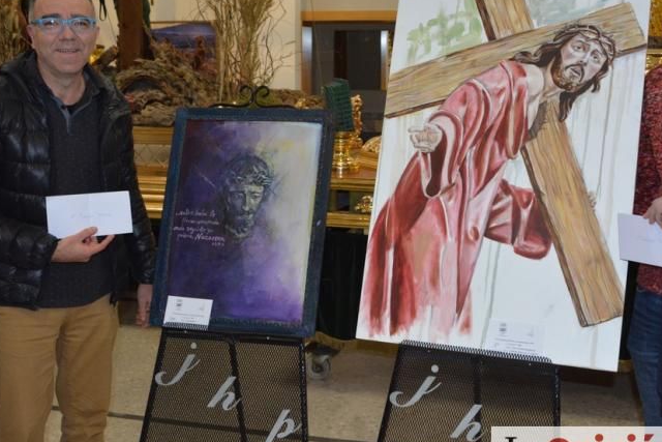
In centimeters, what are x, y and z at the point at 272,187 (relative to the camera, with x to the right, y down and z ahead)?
(-15, -8, 199)

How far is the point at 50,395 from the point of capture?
81.2 inches

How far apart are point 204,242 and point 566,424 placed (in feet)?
6.14

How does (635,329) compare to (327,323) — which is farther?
(327,323)

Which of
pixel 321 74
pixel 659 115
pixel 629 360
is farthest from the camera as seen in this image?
pixel 321 74

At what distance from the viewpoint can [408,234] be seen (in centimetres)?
183

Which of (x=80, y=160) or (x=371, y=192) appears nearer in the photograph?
(x=80, y=160)

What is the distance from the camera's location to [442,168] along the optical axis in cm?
183

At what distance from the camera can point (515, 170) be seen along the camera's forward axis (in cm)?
176

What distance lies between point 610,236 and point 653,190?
0.60ft

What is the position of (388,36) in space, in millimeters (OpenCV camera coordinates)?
(651, -2066, 8790)

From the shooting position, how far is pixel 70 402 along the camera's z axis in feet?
7.02

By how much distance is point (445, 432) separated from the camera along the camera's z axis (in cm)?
198

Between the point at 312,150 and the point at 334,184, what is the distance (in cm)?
169

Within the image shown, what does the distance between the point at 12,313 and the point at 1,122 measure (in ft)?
1.51

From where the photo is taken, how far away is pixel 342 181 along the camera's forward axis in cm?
365

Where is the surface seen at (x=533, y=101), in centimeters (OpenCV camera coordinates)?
(46, -27, 176)

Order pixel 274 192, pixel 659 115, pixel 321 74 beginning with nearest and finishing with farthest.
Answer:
pixel 659 115 < pixel 274 192 < pixel 321 74

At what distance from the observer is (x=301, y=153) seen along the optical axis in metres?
1.99

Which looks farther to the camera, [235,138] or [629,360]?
[629,360]

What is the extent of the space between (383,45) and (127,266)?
270 inches

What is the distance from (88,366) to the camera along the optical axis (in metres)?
2.12

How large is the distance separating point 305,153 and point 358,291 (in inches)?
64.1
